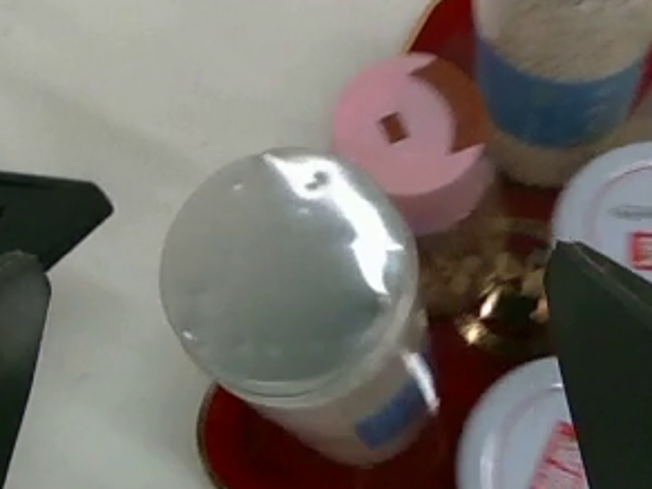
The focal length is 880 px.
The spot at x=579, y=123 appears at a camera distance of 295 millimetres.
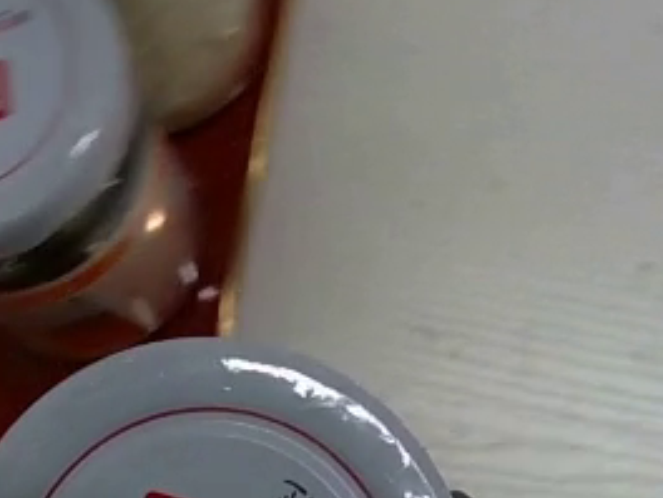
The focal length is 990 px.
The spot at x=36, y=308 appears at a camera distance of 201 millimetres.
